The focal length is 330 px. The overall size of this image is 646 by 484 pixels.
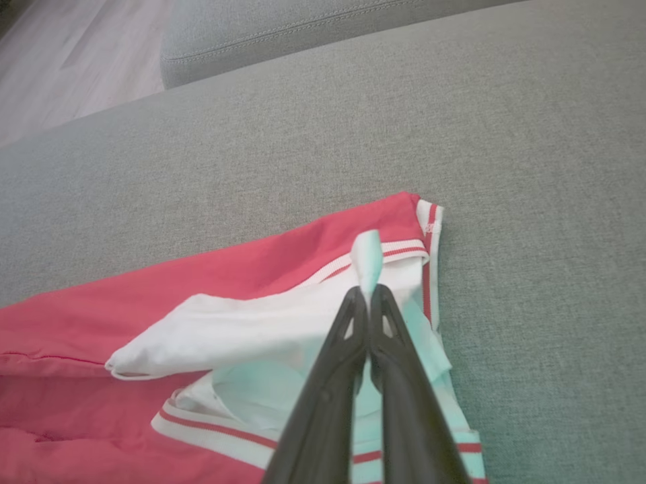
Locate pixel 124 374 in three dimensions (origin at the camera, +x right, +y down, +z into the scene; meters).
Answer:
(-0.092, 0.062, 0.160)

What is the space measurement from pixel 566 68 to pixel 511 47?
0.05 m

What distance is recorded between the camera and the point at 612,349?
0.14m

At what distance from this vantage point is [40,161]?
36.7cm

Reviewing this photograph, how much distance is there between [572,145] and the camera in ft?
0.63

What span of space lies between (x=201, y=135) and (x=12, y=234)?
0.18 m

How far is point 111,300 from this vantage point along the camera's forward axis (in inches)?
8.48

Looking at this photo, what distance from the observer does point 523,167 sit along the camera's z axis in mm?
194

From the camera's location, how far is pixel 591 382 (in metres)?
0.13

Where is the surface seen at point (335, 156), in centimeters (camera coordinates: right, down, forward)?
(0.9, -6.0, 23.8)

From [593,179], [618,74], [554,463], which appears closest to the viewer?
[554,463]

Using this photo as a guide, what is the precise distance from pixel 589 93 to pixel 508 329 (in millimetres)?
182

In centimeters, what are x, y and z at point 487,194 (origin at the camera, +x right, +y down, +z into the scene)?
(9.8, -2.9, 19.0)

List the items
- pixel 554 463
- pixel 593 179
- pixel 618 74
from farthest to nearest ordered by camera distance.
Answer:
1. pixel 618 74
2. pixel 593 179
3. pixel 554 463

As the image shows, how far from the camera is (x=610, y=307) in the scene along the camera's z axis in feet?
0.47

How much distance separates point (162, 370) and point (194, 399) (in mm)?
20

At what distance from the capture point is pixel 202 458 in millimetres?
157

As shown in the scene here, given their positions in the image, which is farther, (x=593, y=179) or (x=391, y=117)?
(x=391, y=117)

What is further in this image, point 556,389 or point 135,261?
point 135,261

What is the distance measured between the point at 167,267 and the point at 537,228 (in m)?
0.22

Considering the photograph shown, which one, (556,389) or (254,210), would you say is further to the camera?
(254,210)

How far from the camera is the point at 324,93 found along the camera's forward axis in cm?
28.2

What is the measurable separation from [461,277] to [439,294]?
0.61 inches
